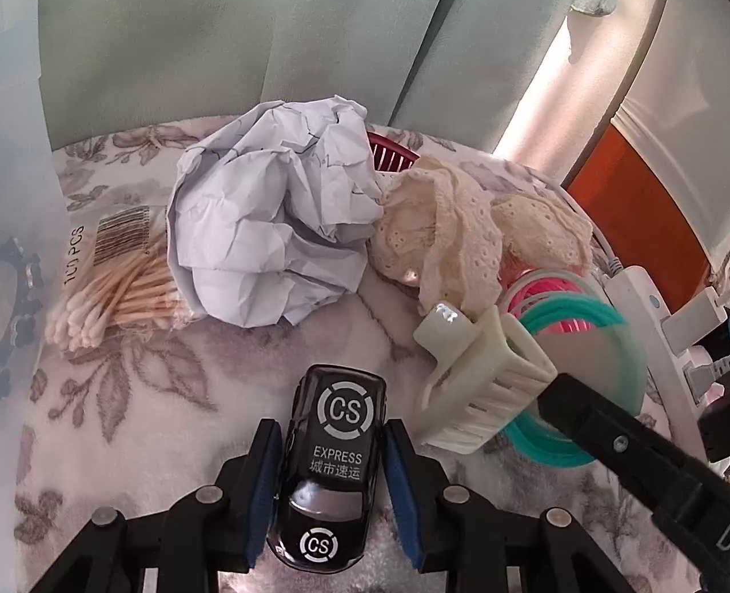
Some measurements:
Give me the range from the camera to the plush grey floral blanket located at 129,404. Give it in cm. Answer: 11.1 cm
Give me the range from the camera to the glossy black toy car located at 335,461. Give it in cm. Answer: 9.6 cm
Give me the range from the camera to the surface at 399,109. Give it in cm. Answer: 27.9 cm
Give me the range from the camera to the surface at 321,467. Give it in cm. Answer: 9.4 cm
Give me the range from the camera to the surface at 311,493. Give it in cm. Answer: 9.0 cm
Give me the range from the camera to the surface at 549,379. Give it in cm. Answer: 10.7 cm
